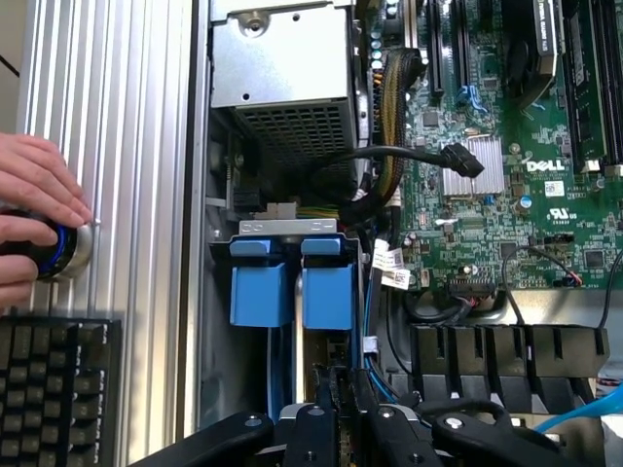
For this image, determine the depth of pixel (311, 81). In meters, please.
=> 0.17 meters from the camera.
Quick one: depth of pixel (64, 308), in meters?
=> 0.36 meters or so.
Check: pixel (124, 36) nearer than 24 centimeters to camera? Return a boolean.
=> False
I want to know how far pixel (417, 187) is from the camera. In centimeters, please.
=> Roughly 30 centimeters from the viewpoint.
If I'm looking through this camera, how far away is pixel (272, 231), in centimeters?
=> It's roughly 17 centimeters from the lens.
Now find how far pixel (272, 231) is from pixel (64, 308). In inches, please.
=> The distance is about 11 inches.
